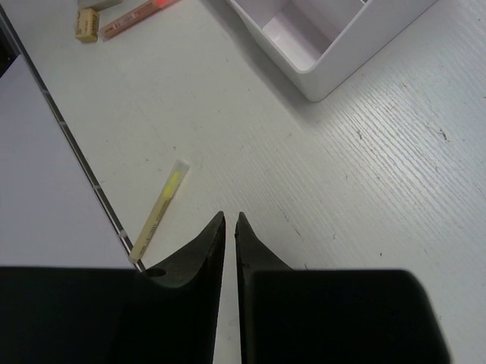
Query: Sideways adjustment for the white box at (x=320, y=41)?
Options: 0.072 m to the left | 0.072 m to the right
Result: 0.072 m to the right
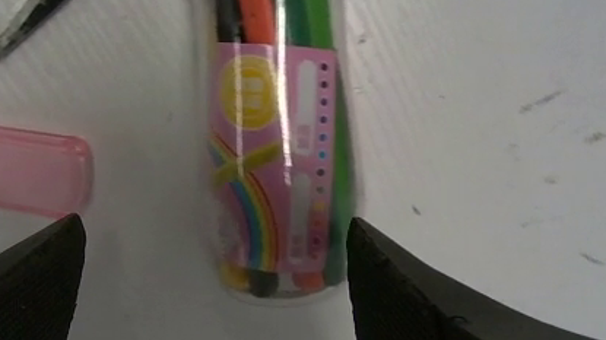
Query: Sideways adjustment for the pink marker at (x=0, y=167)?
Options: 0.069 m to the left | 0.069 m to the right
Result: 0.069 m to the left
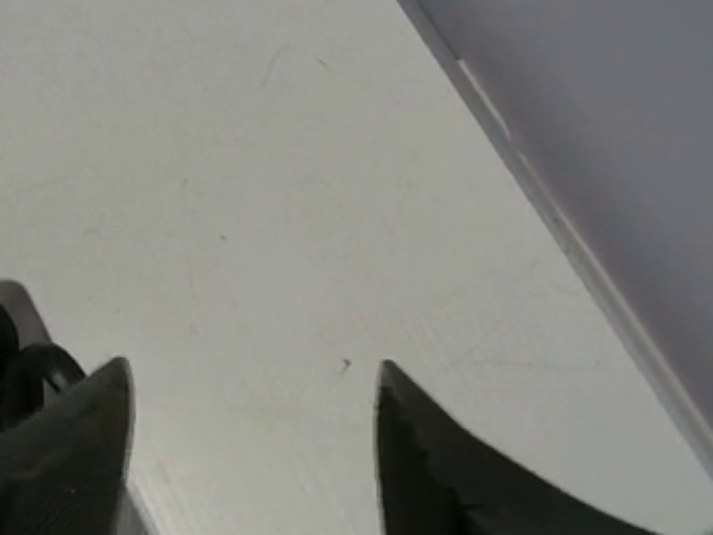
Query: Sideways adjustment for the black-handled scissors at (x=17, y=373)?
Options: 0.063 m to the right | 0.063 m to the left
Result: 0.063 m to the left
